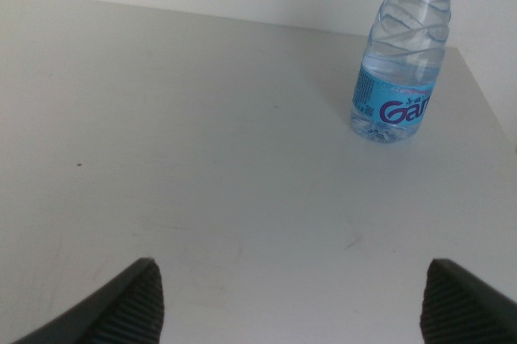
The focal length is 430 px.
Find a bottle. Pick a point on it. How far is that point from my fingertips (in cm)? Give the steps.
Where the fingertips would meet: at (296, 286), depth ≈ 11.9 cm
Bottle: at (410, 30), depth ≈ 34.4 cm
Forward = object depth − fingertip depth = 34.4 − 11.9 = 22.5 cm
Right of the fingertips ≈ 10.2 cm
Down from the fingertips ≈ -14.3 cm
Straight-line distance = √(forward² + right² + down²) = √(22.5² + 10.2² + (-14.3)²) = 28.5 cm
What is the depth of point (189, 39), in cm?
52.9
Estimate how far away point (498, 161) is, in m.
0.40
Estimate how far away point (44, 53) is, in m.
0.46
